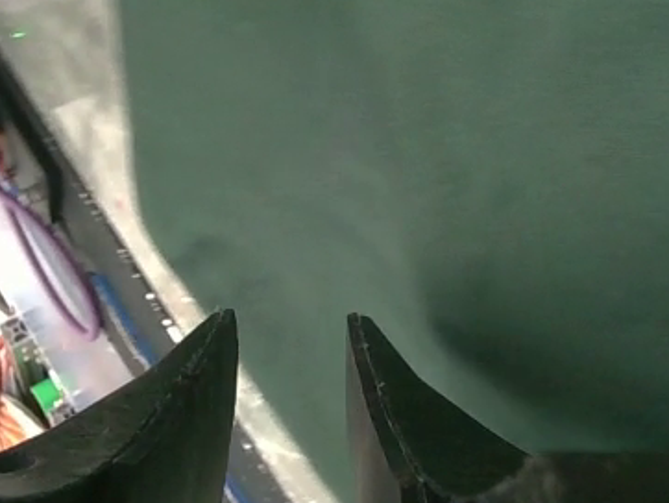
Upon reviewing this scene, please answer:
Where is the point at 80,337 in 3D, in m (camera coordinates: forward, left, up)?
(0.542, 0.192, -0.065)

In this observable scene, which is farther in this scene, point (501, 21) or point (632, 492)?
point (501, 21)

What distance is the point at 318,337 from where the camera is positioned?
8.66 inches

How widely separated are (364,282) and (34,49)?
231 millimetres

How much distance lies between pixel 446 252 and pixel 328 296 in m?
0.060

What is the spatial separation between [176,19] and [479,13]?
10.6cm

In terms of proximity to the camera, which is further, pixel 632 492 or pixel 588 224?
pixel 588 224

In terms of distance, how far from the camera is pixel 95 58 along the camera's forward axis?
27.3 cm

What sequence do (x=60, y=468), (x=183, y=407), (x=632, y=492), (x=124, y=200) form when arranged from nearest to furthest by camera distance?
1. (x=632, y=492)
2. (x=60, y=468)
3. (x=183, y=407)
4. (x=124, y=200)

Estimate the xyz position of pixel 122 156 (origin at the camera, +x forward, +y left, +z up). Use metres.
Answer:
(0.298, 0.088, 0.040)

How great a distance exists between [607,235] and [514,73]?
3.0 cm

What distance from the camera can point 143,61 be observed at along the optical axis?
0.724 feet

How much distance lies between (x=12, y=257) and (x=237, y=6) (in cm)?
56.6

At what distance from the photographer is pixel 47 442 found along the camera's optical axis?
82 millimetres

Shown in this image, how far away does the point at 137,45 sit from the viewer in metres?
0.219

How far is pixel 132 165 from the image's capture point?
0.274 meters

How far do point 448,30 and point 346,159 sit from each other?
0.049 metres

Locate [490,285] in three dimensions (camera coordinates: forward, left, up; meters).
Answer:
(0.146, -0.031, -0.007)

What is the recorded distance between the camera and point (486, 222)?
138 millimetres

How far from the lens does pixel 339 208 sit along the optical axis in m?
0.180

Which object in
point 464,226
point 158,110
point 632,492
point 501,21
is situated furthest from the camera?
point 158,110

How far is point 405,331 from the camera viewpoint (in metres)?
0.180
